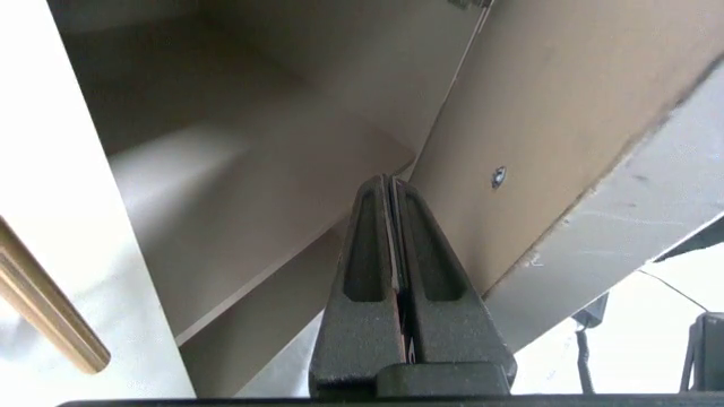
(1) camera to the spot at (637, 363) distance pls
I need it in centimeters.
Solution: The spot at (637, 363) sits about 81.3 cm away.
